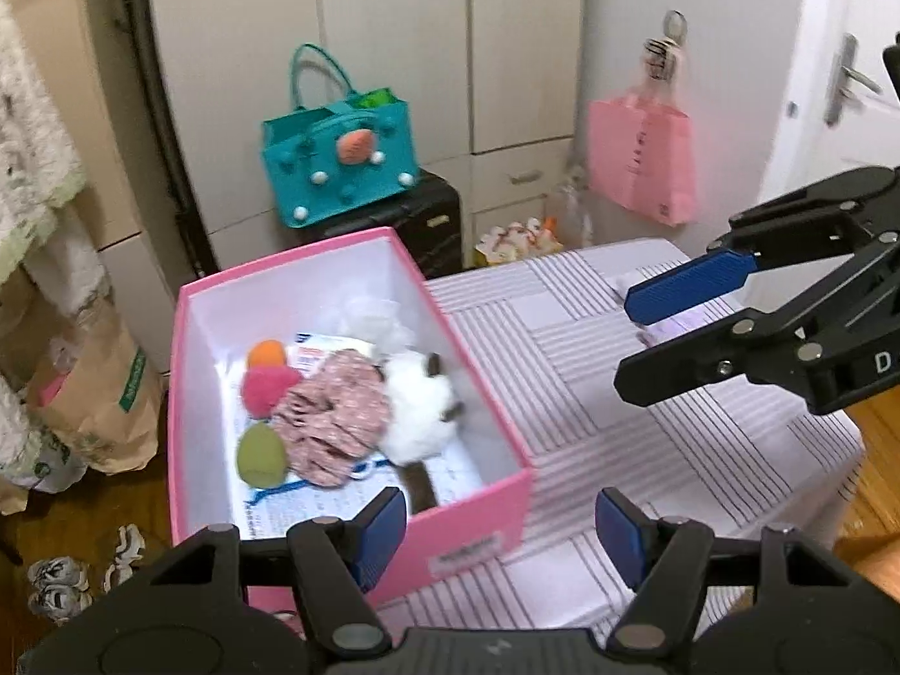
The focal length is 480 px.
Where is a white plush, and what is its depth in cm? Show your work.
Location: (417, 433)
Endpoints: (417, 461), (422, 354)
Apparent span = √((422 − 417)² + (461 − 354)²) = 107 px
Actual span ≈ 7.7 cm
Depth = focal length × actual span ÷ apparent span = 480 × 7.7 ÷ 107 = 34.5 cm
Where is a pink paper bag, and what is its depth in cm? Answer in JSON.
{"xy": [639, 145], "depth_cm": 96.5}
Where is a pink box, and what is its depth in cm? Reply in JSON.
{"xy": [281, 296], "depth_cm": 40.3}
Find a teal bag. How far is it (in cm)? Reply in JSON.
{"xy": [341, 156], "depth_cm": 77.0}
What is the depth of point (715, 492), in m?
0.355
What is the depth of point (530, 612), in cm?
29.5
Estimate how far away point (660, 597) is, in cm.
6.8
